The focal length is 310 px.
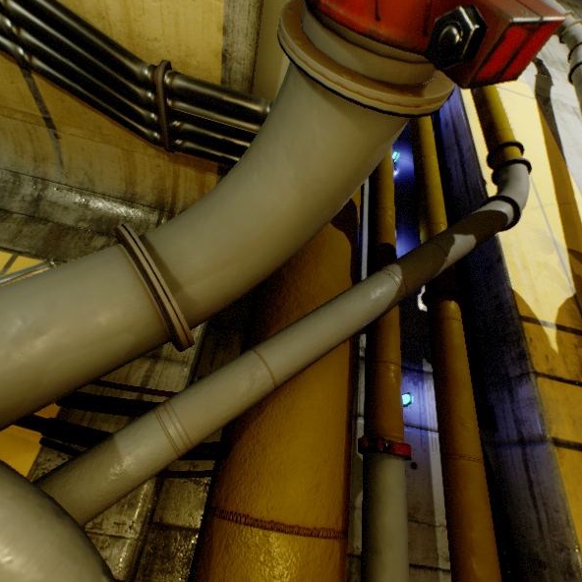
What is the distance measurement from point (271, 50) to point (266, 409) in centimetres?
177

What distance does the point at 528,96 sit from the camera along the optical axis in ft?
16.1

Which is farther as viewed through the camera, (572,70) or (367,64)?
(572,70)

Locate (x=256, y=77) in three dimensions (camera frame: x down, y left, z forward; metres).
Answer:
(-1.11, 0.18, 1.64)

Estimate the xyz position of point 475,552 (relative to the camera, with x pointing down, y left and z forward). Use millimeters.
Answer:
(1456, -1021, 1761)

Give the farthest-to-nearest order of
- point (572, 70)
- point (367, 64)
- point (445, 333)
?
point (572, 70) → point (445, 333) → point (367, 64)

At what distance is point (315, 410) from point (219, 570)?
77 centimetres

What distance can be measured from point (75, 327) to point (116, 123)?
1363 mm

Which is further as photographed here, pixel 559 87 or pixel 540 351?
pixel 559 87

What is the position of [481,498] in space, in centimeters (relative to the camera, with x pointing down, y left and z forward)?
(124, -113, 189)

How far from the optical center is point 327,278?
6.73 ft

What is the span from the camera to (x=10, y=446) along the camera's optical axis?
1456 mm

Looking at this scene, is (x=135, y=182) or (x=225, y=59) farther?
(x=135, y=182)

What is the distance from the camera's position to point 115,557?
4.46 feet

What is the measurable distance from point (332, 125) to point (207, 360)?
1.80 metres

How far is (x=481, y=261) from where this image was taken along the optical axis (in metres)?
3.21

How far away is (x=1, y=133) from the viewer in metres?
1.97

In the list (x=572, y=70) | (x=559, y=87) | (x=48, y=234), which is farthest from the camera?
(x=559, y=87)

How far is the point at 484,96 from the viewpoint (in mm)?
3713

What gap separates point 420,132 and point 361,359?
2.91 metres

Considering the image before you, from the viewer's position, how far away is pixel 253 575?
1258 millimetres

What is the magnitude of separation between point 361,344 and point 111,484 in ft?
6.55

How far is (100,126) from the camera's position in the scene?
1.88 metres
